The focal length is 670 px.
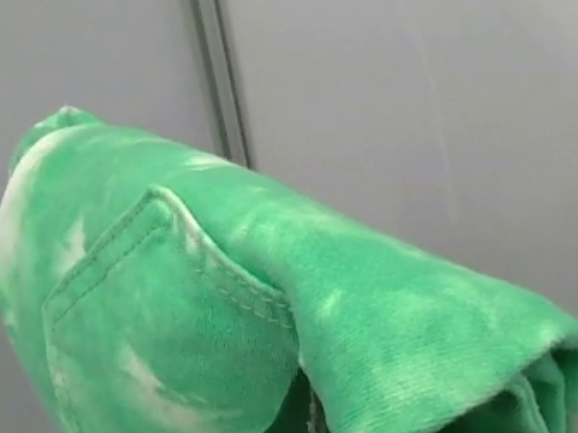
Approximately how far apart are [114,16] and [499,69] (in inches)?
12.77

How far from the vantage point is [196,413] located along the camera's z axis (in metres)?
0.16

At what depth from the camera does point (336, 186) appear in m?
0.74

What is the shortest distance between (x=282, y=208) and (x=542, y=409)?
0.220 ft

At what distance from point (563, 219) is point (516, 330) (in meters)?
0.60

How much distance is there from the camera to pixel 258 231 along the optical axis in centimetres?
13.8

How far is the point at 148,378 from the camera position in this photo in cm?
16.3

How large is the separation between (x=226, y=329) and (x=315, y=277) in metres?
0.04

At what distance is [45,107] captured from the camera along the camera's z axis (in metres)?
0.51

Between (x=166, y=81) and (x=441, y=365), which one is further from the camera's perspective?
(x=166, y=81)

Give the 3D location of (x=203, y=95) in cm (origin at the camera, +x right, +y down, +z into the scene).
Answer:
(-8.1, -11.6, 68.8)

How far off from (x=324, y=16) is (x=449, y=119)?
14.9cm

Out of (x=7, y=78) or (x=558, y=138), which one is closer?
(x=7, y=78)

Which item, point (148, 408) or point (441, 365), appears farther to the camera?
point (148, 408)

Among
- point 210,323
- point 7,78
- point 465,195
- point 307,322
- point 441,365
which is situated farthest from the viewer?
point 465,195

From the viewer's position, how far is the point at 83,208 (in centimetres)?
17.6

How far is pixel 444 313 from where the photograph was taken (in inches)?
4.06

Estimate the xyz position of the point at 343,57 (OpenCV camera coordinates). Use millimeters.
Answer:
(53, -148, 652)

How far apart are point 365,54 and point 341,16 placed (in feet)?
0.13

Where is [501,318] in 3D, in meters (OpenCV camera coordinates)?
(0.034, 0.016, 0.102)

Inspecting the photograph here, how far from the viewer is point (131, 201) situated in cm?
16.4

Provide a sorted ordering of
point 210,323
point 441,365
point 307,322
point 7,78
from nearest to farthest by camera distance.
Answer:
point 441,365, point 307,322, point 210,323, point 7,78

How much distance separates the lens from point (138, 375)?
0.17 m
